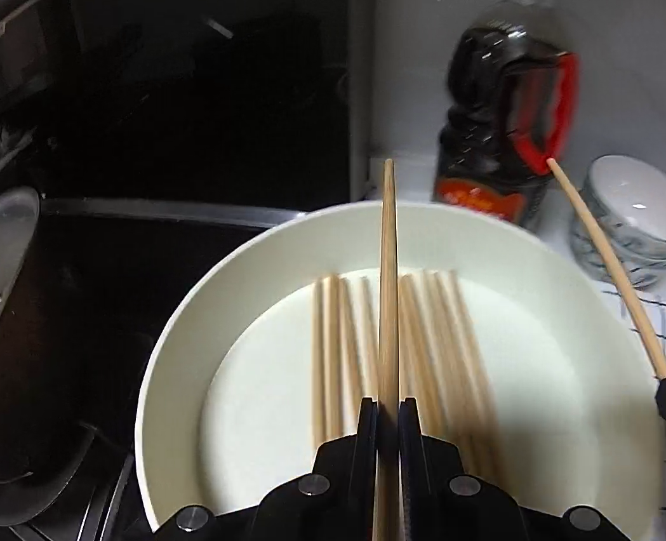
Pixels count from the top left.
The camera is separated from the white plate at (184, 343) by twenty-two centimetres.
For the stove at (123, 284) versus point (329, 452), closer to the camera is point (329, 452).
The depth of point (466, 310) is twenty-eight centimetres.
